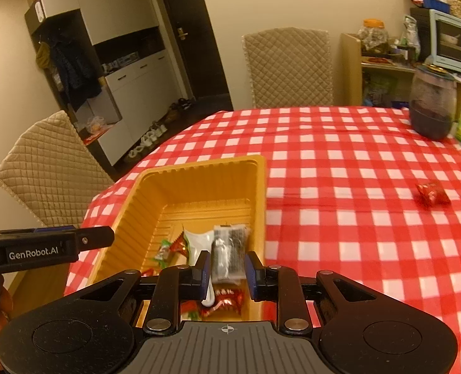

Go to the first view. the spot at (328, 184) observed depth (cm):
36.1
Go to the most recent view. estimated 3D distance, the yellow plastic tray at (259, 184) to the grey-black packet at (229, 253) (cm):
9.5
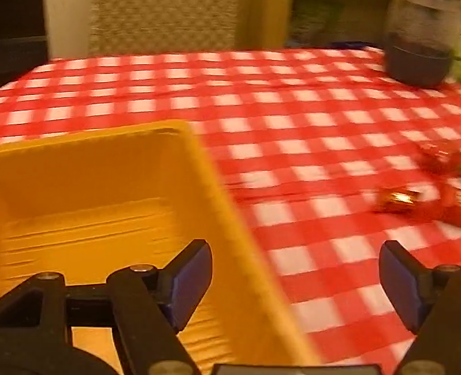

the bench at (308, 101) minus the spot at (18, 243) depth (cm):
22.3
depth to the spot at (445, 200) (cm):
36.9
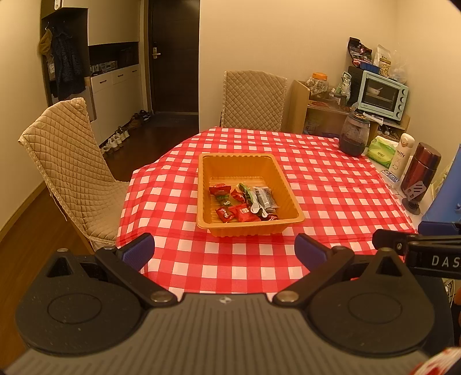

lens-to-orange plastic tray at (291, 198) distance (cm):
45.6
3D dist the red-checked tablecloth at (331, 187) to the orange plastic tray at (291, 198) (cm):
22.7
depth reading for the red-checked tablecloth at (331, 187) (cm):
59.6
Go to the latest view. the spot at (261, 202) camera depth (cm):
50.7
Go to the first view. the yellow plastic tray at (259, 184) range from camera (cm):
30.1
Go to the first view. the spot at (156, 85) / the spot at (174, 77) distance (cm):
44.7
